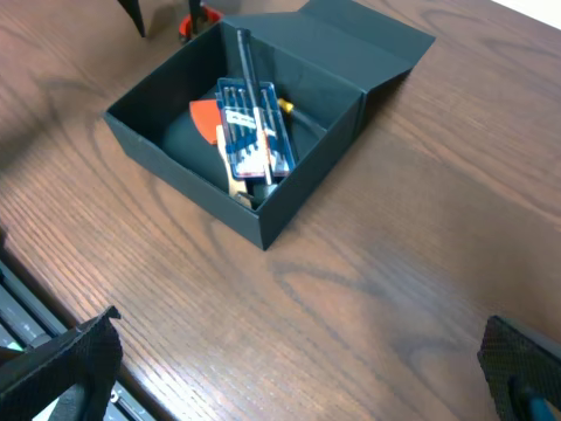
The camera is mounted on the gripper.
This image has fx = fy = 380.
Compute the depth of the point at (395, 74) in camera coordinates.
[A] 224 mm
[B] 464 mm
B
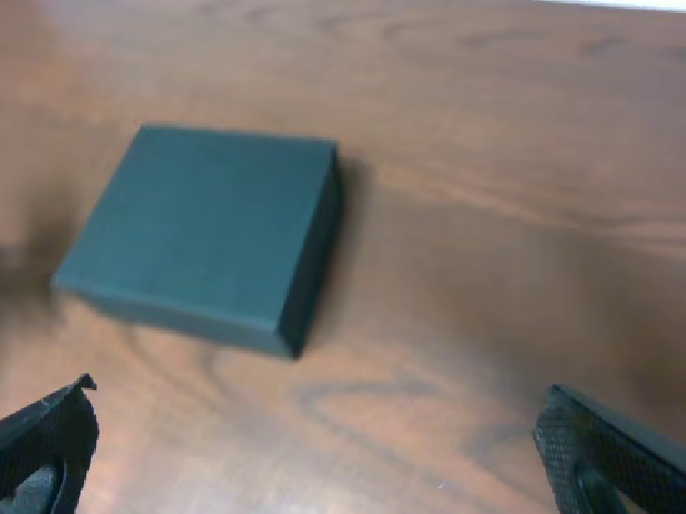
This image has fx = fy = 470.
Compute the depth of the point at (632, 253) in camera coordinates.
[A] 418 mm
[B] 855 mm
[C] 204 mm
A
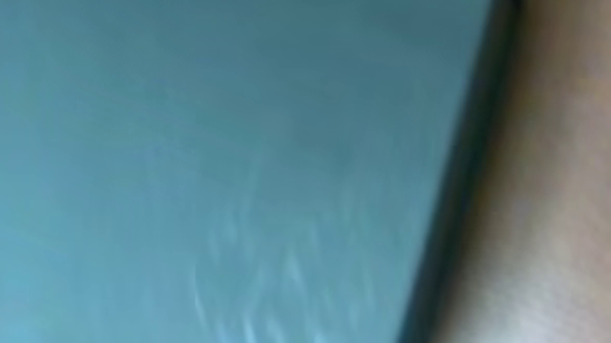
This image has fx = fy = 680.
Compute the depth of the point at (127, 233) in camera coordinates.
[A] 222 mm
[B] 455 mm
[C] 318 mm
A
